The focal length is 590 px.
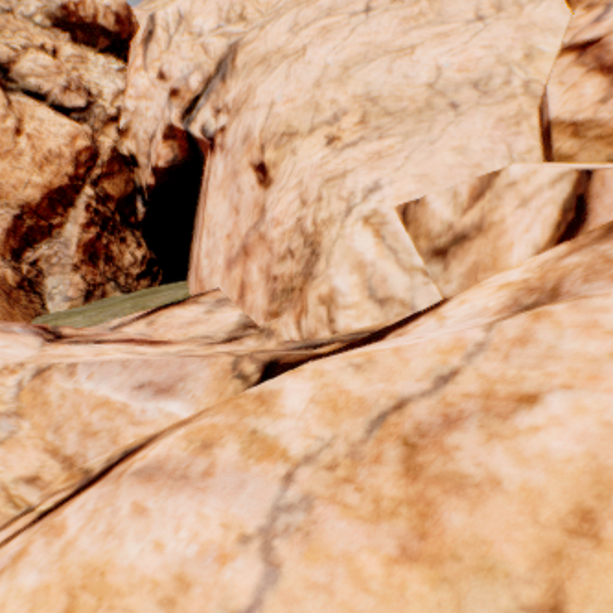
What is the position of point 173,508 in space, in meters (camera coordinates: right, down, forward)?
(-1.06, 1.63, 4.53)

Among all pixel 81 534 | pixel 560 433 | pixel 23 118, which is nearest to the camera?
pixel 560 433

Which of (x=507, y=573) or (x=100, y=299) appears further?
(x=100, y=299)

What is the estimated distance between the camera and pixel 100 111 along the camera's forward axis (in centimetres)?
2000

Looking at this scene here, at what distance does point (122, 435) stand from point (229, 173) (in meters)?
7.31

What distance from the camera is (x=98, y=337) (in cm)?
1108

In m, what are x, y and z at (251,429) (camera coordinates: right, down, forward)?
(-0.48, 1.09, 5.02)

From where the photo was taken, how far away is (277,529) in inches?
157

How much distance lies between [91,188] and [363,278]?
44.4 ft

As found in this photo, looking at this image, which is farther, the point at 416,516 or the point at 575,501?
the point at 416,516

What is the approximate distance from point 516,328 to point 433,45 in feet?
30.0

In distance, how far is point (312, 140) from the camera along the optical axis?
10.4m

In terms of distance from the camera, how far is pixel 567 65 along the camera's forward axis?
942 centimetres

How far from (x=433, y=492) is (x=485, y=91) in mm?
8440

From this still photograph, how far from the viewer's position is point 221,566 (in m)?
3.88

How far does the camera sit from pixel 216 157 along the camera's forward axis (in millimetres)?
14175

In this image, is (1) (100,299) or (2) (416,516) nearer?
(2) (416,516)

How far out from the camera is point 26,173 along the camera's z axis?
56.3 feet

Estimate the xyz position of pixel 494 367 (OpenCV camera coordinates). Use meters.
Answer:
(1.32, 0.45, 4.17)

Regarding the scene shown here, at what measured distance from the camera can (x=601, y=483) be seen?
3150 millimetres

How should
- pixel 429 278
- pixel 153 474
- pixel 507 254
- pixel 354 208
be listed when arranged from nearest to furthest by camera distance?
1. pixel 153 474
2. pixel 507 254
3. pixel 429 278
4. pixel 354 208

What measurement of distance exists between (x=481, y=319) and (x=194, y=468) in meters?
2.79

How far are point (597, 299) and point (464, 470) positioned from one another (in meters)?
1.54
